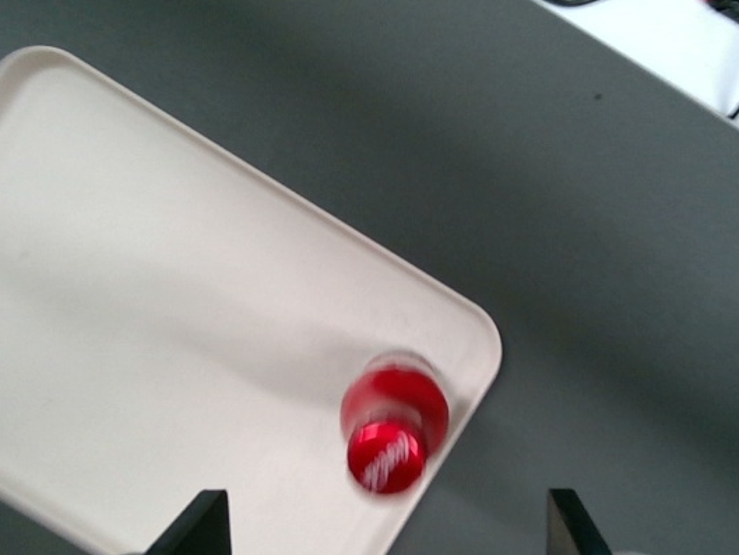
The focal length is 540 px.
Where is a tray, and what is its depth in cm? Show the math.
Location: (172, 320)
Edge pixels: (56, 528), (271, 180)
Size in pixels = sqrt((271 - 56)^2 + (528 - 180)^2) = 409 px
Real size: about 27.5 cm
Depth = focal length * real size / size in pixels = 540 * 27.5 / 409 = 36.3 cm
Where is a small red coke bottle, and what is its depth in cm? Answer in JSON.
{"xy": [396, 411], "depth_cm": 19.5}
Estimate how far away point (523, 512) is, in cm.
36.8
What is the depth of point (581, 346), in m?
0.367
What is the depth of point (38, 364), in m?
0.357
